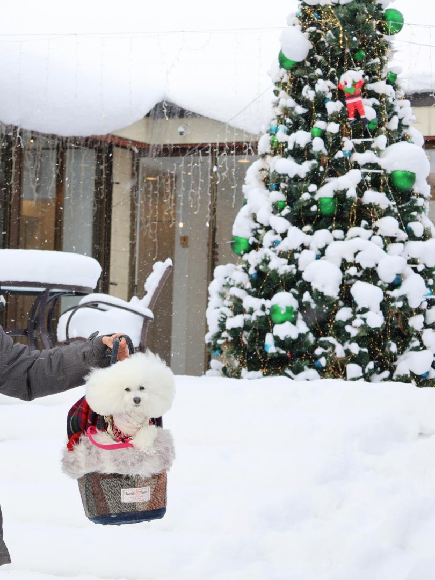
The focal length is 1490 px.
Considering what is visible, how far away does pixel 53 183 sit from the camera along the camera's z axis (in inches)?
729

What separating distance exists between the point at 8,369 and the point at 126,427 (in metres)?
0.78

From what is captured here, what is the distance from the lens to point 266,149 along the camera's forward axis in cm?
1173

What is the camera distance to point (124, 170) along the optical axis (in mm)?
19312

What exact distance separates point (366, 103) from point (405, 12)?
5695mm

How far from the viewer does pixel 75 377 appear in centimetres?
429

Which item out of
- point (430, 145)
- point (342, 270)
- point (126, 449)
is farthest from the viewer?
point (430, 145)

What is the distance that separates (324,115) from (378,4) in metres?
0.97

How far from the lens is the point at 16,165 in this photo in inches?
710

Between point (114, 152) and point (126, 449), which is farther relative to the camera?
point (114, 152)

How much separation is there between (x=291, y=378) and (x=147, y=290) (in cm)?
196

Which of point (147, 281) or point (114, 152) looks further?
point (114, 152)

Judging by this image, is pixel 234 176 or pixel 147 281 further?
pixel 234 176

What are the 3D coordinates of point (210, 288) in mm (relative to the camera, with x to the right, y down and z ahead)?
(-58, -11, 11836)

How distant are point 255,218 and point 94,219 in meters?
7.57

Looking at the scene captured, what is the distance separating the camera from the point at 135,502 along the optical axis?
148 inches

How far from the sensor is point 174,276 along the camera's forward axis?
20.3 metres

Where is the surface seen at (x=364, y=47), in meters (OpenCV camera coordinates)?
(1.10, -1.81, 11.15)

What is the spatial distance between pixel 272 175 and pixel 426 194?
46.8 inches

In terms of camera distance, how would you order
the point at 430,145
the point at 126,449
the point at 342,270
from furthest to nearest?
the point at 430,145 → the point at 342,270 → the point at 126,449

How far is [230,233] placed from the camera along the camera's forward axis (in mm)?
19609

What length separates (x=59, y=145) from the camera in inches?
727

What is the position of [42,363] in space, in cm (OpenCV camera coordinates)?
(-51, 22, 437)
